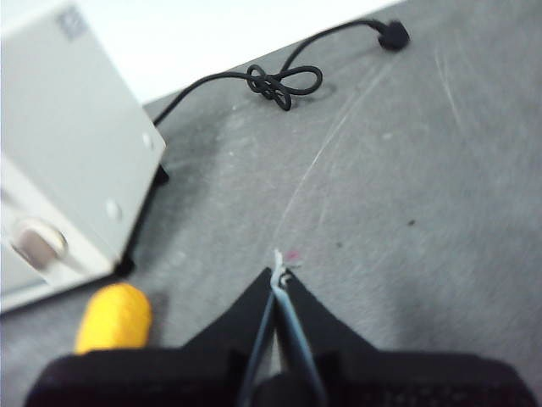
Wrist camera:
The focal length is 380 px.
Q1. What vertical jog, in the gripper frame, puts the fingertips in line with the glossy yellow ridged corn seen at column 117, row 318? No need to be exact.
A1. 0.10 m down

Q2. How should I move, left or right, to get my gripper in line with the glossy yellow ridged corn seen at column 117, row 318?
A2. left

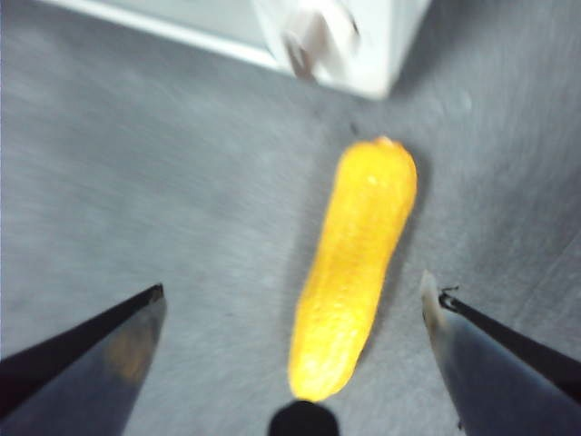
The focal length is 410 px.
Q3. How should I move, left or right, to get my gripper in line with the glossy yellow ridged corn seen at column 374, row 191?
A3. right

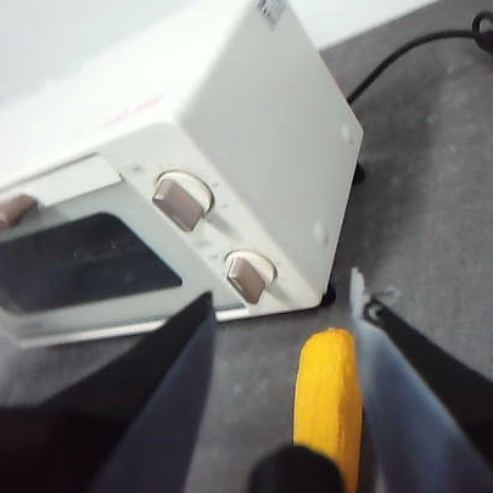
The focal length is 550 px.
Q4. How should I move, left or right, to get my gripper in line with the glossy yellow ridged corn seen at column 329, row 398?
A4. right

